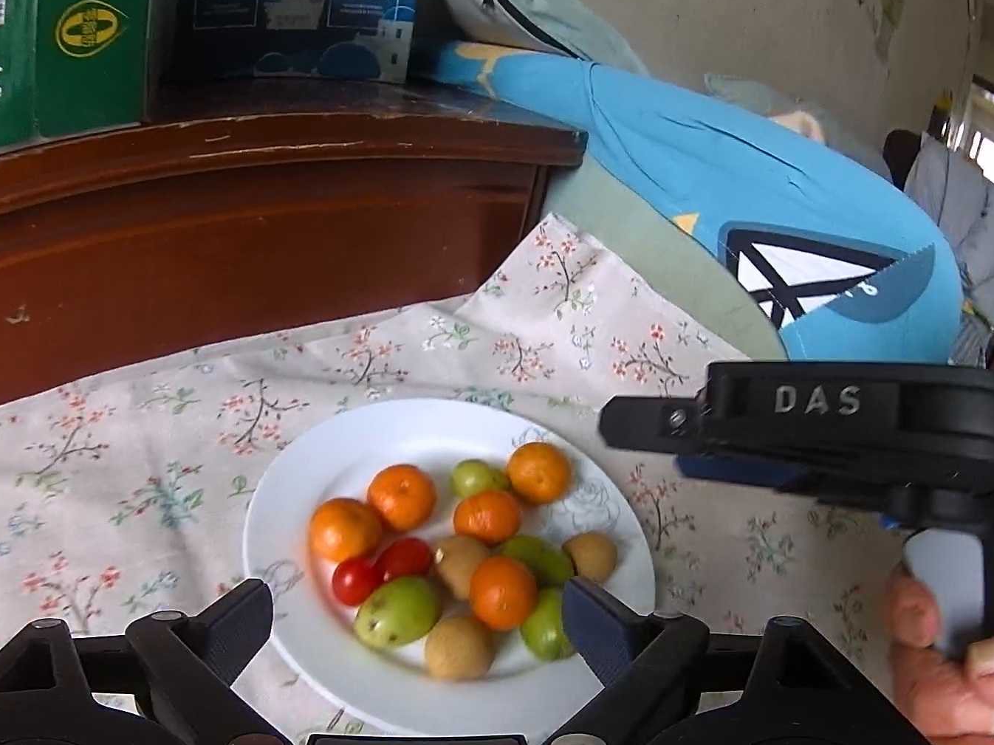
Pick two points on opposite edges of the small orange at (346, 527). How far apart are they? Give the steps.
Real size ≈ 3.3 cm
Edge pixels: (309, 537), (380, 519)
Apparent size = √((380 − 309)² + (537 − 519)²) = 73 px
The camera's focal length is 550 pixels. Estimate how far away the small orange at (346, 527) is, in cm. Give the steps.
Distance from the camera = focal length × real size / apparent size = 550 × 3.3 / 73 = 24.9 cm
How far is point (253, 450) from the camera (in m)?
0.305
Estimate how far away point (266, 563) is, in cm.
23.8
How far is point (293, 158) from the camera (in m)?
0.271
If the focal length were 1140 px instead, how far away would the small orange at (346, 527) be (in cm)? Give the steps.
Distance from the camera = focal length × real size / apparent size = 1140 × 3.3 / 73 = 51.5 cm
